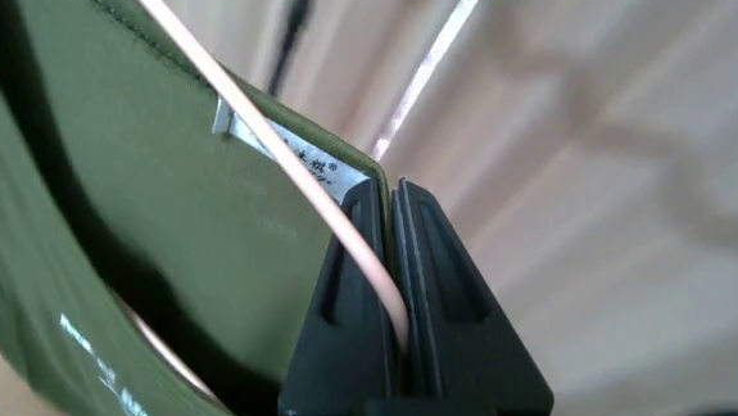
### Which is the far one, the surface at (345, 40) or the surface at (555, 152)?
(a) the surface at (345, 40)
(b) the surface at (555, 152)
(a)

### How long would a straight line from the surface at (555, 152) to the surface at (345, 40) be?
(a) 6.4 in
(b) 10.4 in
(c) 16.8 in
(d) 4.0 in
(c)

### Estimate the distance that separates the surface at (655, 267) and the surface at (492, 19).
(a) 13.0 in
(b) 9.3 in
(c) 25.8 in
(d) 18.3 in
(d)

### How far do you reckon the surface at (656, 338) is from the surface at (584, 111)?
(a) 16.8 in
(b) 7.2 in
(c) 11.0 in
(a)

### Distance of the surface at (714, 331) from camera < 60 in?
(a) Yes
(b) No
(a)

